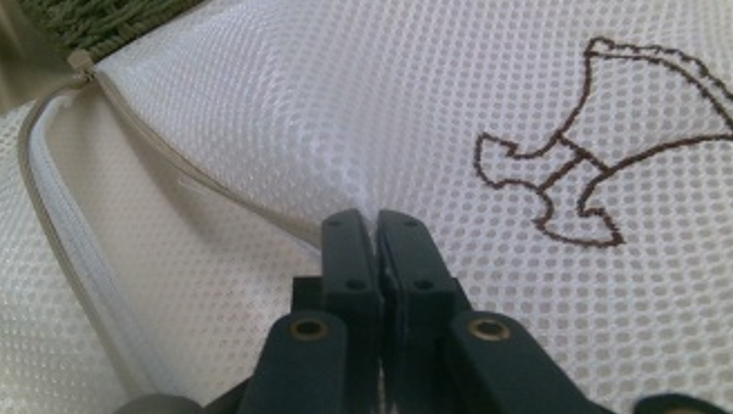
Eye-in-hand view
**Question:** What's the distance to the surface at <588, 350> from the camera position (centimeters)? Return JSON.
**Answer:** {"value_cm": 9.3}

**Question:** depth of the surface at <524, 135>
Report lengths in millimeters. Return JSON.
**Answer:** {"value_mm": 133}

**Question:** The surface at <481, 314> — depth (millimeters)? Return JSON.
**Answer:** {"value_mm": 75}

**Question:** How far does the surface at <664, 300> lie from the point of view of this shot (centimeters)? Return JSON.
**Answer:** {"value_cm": 9.6}

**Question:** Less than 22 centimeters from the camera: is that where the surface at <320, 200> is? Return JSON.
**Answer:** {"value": true}

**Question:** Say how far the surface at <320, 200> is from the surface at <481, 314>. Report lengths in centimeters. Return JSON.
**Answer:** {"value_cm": 5.8}

